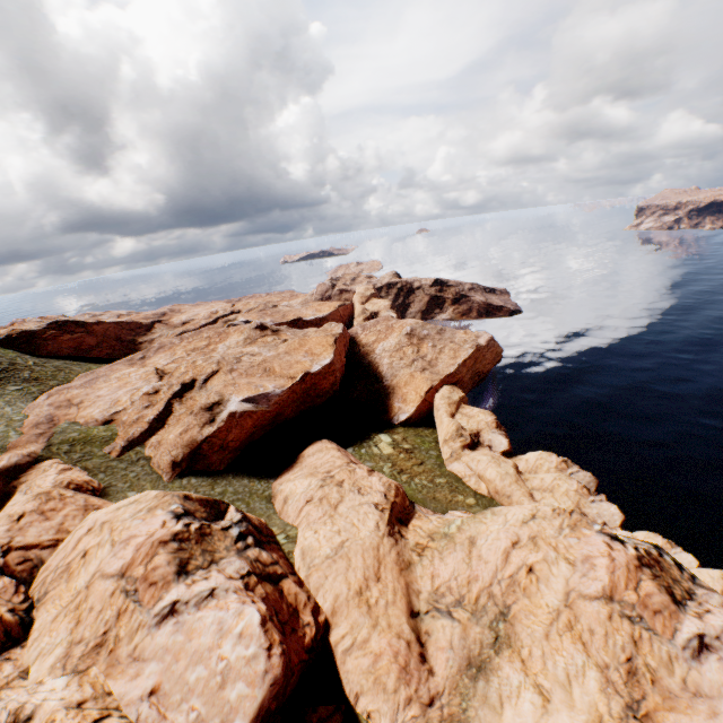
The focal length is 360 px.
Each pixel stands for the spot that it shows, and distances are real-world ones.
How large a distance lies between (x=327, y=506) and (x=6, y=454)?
28709 millimetres

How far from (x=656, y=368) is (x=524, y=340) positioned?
21.6 m

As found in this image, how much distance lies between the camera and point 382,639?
62.9 feet

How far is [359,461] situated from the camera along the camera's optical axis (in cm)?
3875

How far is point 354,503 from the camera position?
2808 cm

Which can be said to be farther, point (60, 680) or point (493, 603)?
point (493, 603)

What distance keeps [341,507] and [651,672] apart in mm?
18954

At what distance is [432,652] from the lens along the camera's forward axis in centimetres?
1930

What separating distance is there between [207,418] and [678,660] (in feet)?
123

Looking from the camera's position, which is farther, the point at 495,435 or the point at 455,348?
the point at 455,348

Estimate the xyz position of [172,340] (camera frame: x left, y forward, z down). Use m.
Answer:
(33.37, 63.75, -3.69)

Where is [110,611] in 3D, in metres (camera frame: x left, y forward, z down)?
(12.69, 18.25, 12.63)

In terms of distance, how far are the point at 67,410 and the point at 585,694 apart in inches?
2091

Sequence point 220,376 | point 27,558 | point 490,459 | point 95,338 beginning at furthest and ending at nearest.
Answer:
point 95,338 → point 220,376 → point 490,459 → point 27,558

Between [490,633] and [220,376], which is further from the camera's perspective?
[220,376]

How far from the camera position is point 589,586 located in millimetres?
19141

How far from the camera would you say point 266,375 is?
4700 centimetres

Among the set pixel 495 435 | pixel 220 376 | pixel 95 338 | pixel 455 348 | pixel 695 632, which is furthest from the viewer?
pixel 95 338

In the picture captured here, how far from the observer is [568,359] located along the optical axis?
62125 mm

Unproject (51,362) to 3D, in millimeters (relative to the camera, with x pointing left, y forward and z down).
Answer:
(49619, 57844, 90)

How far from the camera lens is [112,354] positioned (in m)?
66.9

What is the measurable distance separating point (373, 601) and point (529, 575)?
900 cm

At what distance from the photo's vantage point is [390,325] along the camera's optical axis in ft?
224
